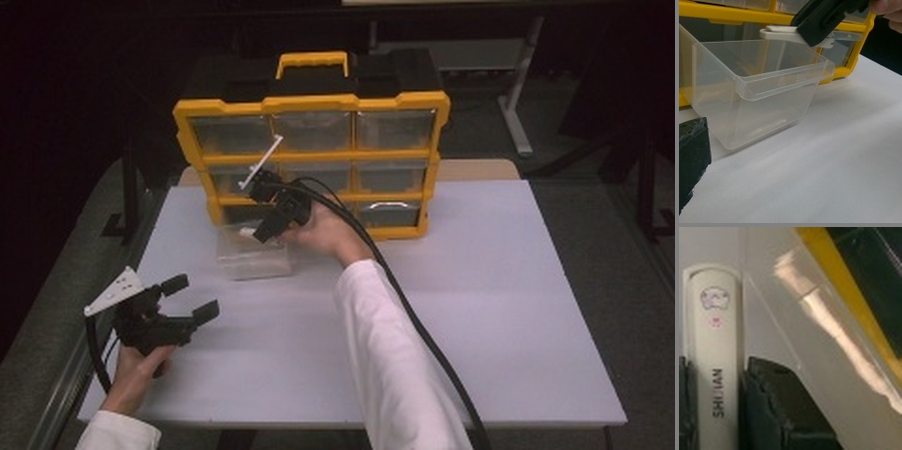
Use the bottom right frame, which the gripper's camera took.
**Question:** Estimate the camera's range to the slim white nail clipper at (x=714, y=323). (Unit: centimeters) A rough figure will do. Just the number.
**Answer:** 9

**Question:** Of the surface at (x=716, y=438) and the surface at (x=890, y=423), which is a longer way from the camera?
**Answer:** surface at (x=890, y=423)

**Question:** Is the surface at (x=730, y=274) farther from the camera than the surface at (x=896, y=278)?
**Answer:** No.

**Question:** I want to know how far the surface at (x=724, y=321) is from the camera. (Unit: centimeters) A rough figure will do. Just the number.
**Answer:** 9

